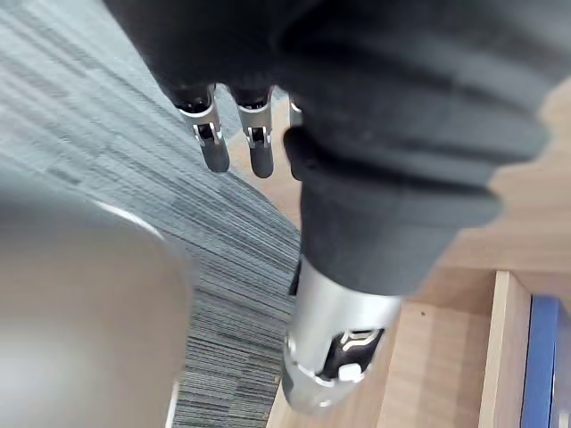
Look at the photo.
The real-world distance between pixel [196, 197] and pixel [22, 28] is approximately 40 cm.
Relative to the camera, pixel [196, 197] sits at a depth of 61 cm.
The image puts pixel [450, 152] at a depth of 5 cm.
